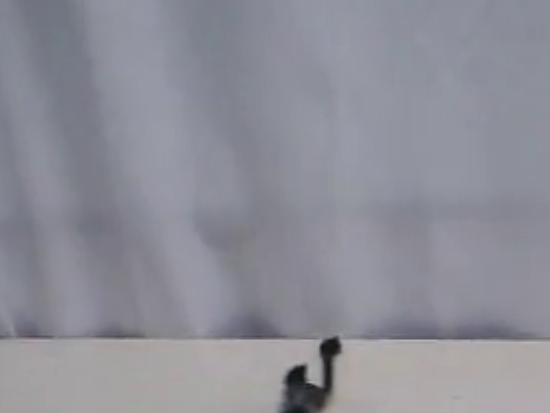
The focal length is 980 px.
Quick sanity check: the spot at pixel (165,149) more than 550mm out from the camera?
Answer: Yep.
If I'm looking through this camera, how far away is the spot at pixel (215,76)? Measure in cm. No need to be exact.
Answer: Depth: 75cm.
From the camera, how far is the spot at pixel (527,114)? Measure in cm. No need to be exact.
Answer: Around 69cm.
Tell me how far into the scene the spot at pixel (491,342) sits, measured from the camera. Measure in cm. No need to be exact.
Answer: 77cm from the camera.
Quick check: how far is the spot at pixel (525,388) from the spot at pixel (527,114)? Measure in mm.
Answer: Approximately 199mm.
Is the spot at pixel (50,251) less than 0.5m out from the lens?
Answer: Nope.
